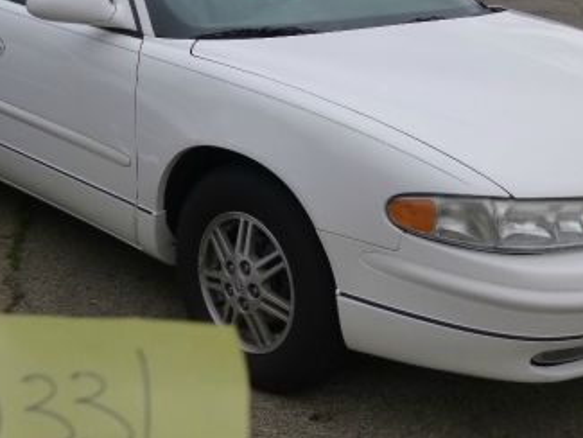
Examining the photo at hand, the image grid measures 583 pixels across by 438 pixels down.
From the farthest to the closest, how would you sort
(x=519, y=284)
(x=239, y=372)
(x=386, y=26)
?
(x=386, y=26) → (x=519, y=284) → (x=239, y=372)

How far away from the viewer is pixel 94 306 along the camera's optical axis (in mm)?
4091

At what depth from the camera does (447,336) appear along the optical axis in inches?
114

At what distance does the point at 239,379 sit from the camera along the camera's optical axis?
110cm

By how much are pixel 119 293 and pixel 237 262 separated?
0.97 metres

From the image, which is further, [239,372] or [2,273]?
[2,273]

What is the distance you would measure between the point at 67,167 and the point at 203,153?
0.77 m

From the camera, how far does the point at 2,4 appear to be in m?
4.29

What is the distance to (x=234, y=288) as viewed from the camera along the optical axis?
3.42m

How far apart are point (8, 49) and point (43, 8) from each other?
60 centimetres

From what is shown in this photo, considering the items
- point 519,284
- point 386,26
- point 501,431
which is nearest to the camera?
point 519,284

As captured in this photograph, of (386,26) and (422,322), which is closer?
(422,322)

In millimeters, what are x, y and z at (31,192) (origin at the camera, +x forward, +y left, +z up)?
(4363, 1038, 104)

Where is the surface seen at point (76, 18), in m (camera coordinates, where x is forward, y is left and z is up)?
(3.63, 0.72, 0.67)

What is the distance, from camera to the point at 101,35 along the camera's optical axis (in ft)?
12.3

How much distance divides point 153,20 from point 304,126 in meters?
0.87

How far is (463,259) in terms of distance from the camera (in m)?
2.80

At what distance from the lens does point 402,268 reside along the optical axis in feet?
9.46

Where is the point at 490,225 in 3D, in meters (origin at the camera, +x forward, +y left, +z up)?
(2.80, -0.51, -0.02)

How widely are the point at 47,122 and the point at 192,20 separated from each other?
2.44ft

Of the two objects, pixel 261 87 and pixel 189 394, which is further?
pixel 261 87

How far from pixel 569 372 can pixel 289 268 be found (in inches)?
33.1

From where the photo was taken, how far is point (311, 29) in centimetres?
372
